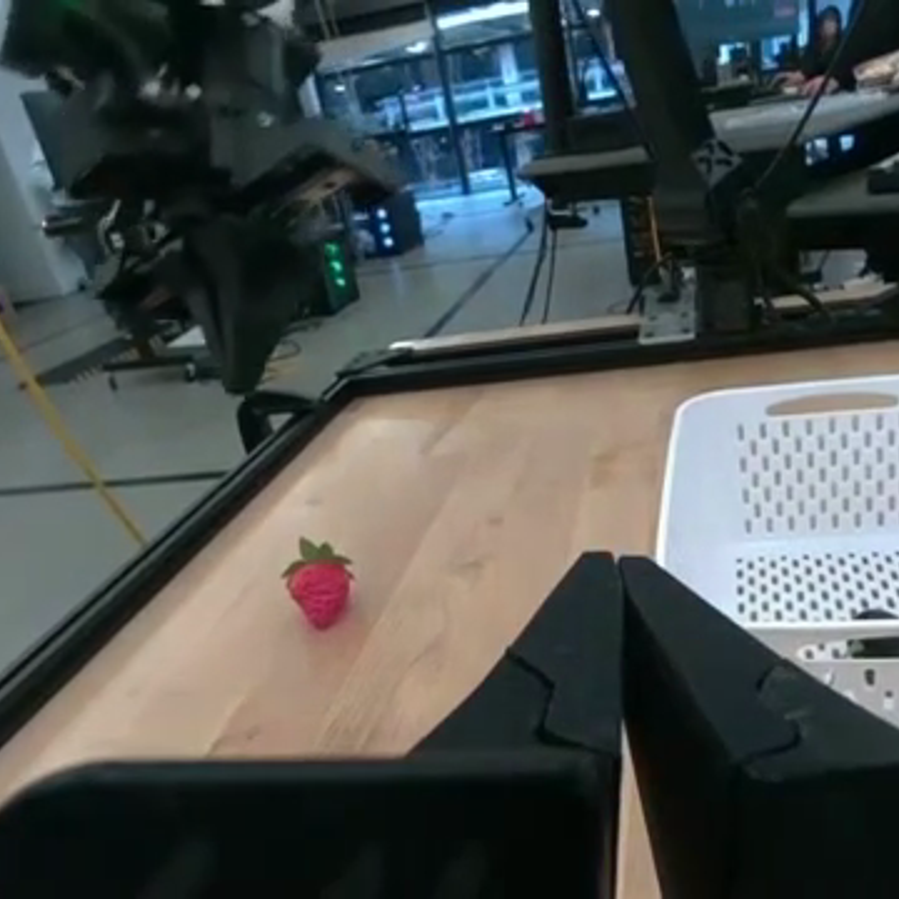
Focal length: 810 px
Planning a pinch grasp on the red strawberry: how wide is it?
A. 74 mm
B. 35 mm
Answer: B.
